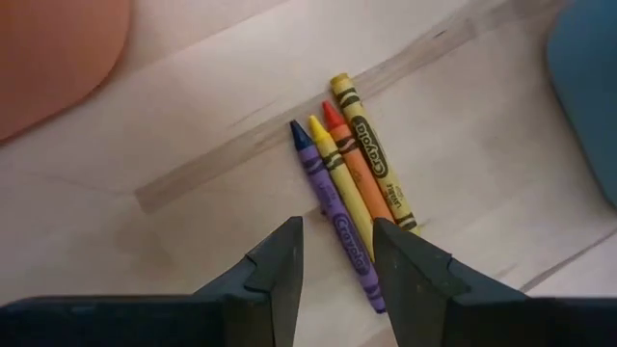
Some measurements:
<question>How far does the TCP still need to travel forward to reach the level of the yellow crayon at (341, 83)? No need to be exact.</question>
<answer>approx. 5 cm</answer>
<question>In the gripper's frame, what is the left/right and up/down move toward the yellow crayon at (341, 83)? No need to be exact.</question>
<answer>right 0 cm, up 5 cm</answer>
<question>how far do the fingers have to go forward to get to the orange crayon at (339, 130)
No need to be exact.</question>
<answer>approx. 4 cm</answer>
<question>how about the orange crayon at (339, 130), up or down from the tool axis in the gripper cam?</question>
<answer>up</answer>
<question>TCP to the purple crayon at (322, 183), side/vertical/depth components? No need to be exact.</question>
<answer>left 1 cm, up 1 cm, forward 3 cm</answer>
